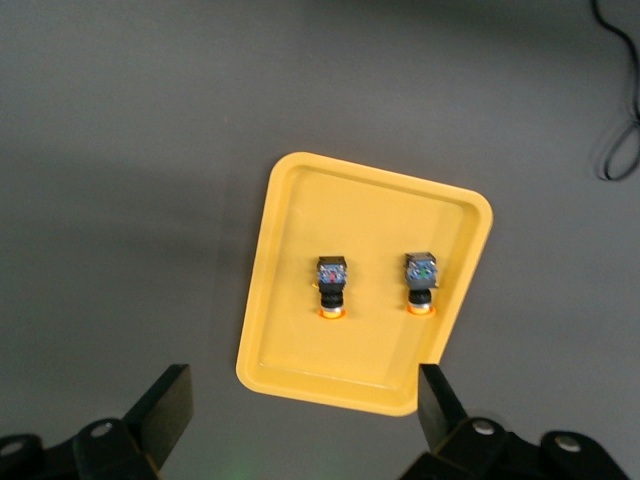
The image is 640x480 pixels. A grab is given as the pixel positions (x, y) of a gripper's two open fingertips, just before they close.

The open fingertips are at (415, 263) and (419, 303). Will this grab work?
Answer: No

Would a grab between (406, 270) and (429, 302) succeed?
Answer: No

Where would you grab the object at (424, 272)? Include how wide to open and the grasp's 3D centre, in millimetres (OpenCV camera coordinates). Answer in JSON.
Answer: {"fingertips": [[396, 282], [438, 279]], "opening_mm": 54, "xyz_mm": [123, 51, 501]}

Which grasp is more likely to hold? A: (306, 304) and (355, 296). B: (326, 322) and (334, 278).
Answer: A

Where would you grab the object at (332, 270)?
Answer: [[311, 285], [352, 284]]

